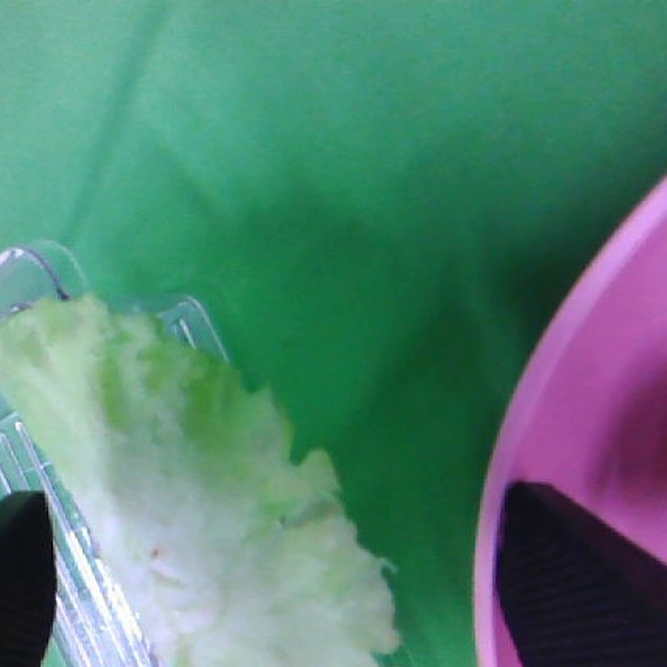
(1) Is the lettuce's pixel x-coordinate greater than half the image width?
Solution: no
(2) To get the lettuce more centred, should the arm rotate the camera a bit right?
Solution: no
